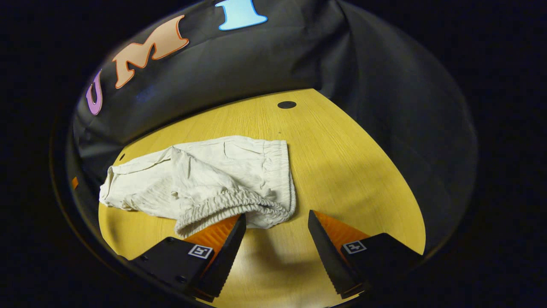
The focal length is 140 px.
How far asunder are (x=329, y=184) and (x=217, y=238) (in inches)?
5.90

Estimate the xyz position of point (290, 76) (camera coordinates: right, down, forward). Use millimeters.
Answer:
(53, -297, 371)

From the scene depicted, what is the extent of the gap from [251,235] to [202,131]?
28.8 cm

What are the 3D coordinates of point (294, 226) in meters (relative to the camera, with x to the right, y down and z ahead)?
(0.024, 0.090, 0.139)

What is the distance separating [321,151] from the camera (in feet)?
0.691

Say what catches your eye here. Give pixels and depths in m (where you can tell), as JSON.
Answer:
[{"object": "trousers", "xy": [201, 179]}, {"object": "table", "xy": [350, 158], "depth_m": 0.192}]

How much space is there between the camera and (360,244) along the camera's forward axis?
0.057m

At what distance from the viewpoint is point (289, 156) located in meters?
0.212

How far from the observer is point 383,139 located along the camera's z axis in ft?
1.250

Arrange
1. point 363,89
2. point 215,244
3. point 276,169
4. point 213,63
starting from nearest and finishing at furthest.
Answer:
point 215,244 < point 276,169 < point 213,63 < point 363,89

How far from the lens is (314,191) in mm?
166

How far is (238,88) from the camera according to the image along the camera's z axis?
379 millimetres

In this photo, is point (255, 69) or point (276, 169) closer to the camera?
point (276, 169)

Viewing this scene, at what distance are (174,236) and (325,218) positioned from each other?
21.0 cm

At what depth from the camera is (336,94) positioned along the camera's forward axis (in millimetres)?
422

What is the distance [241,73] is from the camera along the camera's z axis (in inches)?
13.31

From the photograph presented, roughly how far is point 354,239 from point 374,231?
0.272 feet

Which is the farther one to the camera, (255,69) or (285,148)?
(255,69)
